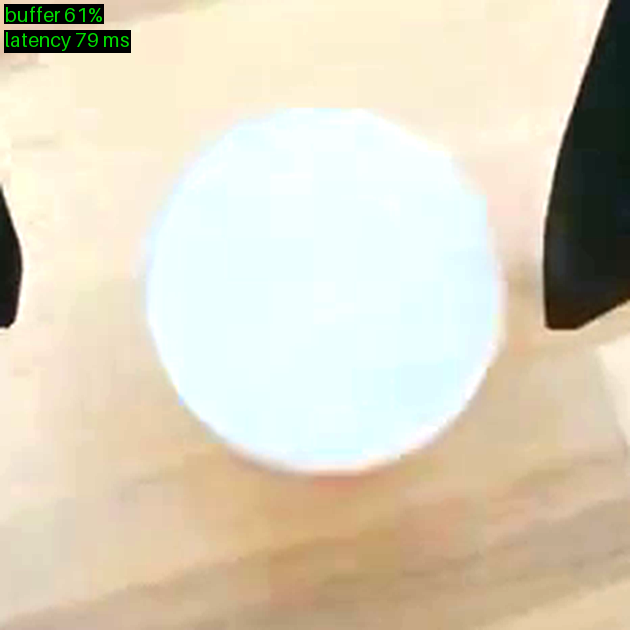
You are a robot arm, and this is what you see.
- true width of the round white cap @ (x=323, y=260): 0.044 metres
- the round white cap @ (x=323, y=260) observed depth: 0.107 metres
